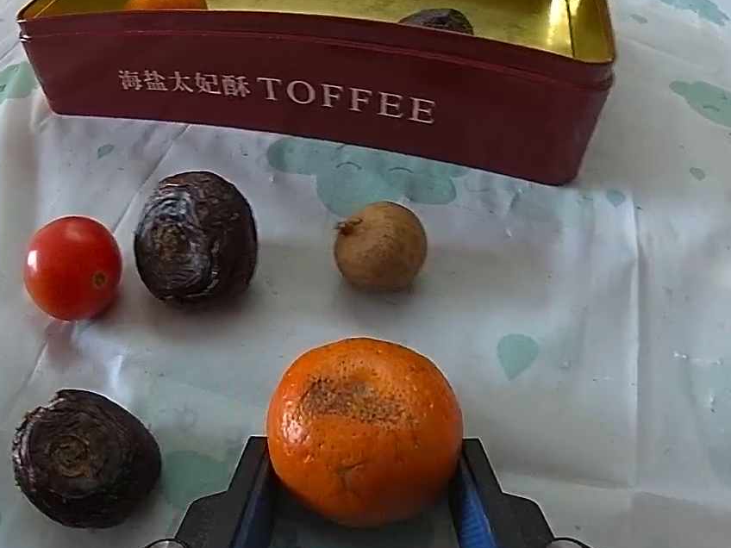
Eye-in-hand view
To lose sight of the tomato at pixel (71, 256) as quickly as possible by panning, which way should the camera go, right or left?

right

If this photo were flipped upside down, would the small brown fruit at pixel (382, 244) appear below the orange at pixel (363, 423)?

yes

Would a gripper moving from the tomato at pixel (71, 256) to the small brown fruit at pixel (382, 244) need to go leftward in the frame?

no

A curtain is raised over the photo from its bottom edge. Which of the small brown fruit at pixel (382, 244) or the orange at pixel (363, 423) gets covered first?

the orange

